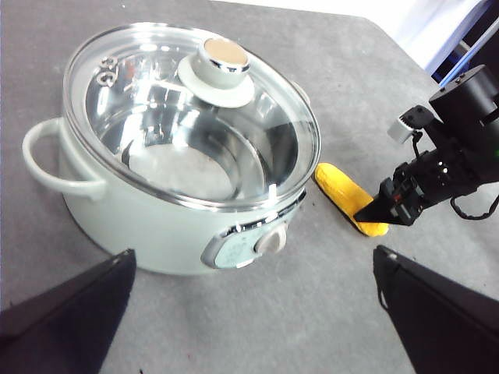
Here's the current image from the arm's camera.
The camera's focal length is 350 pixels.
Prompt: To back off from the lid, should the gripper head right or left in the camera's view?
Response: right

Prompt: After a horizontal flip of this photo, the lid would be on which side of the gripper: right or left?
Response: right

